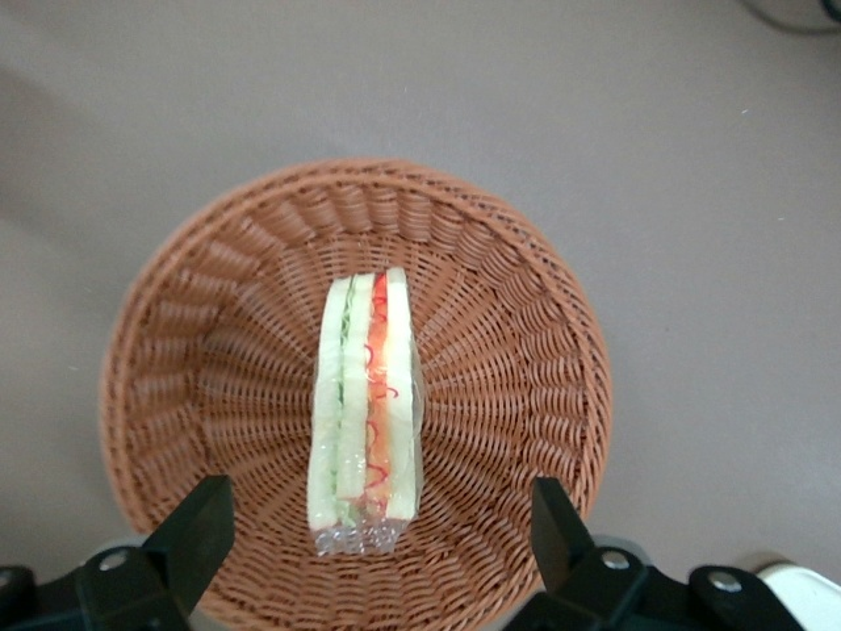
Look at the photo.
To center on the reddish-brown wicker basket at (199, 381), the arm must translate left.
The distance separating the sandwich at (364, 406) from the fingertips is 8.2 cm.
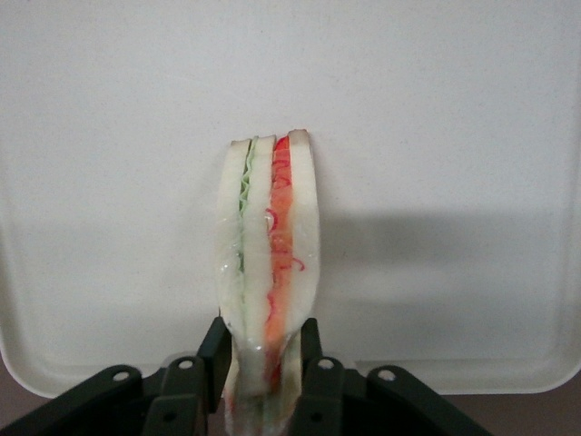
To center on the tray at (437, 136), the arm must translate right.
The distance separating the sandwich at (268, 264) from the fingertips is 3.5 cm.
